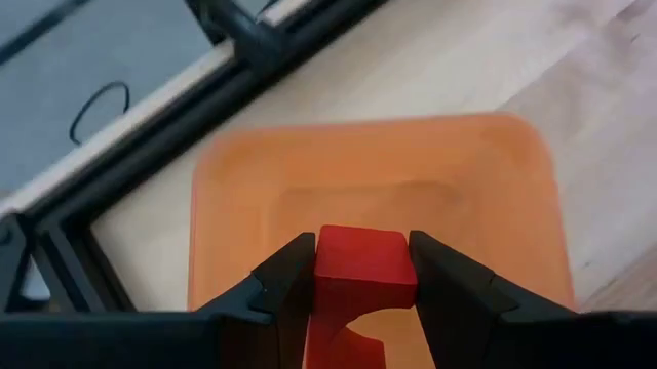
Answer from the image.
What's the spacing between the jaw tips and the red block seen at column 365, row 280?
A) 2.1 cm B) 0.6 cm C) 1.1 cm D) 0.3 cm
A
